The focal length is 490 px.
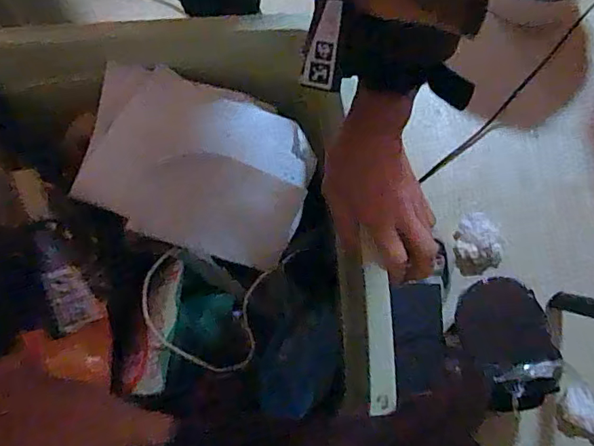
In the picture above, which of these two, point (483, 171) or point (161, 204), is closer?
point (161, 204)

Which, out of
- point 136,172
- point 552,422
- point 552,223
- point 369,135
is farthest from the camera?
point 552,223

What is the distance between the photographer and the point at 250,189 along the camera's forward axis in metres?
0.499

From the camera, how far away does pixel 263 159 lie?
504 mm

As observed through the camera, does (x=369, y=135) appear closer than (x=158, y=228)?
Yes

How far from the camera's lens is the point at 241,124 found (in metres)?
0.510

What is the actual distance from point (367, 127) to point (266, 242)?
0.557 ft

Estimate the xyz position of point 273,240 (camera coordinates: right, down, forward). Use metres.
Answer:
(-0.024, 0.018, 0.504)

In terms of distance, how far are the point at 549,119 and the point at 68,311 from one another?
0.809 m

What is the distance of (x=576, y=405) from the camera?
680 millimetres

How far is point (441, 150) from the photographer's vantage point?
813 mm

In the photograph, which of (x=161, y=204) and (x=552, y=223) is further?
(x=552, y=223)

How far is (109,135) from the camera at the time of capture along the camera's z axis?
1.634 ft

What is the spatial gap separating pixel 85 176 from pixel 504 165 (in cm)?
63.5

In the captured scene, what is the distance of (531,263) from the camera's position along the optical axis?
0.722 m

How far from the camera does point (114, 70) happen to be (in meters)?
0.506

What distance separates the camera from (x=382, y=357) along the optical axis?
0.381 metres

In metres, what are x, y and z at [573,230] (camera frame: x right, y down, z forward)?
(0.428, 0.012, 0.751)

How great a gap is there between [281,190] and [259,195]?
0.074ft

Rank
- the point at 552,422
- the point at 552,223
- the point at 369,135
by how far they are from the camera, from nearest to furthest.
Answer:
1. the point at 369,135
2. the point at 552,422
3. the point at 552,223

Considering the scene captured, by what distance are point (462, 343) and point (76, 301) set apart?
474 mm

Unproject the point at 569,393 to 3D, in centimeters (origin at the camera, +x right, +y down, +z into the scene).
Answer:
(38.1, 23.8, 68.7)

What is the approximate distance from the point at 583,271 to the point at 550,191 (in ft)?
0.455
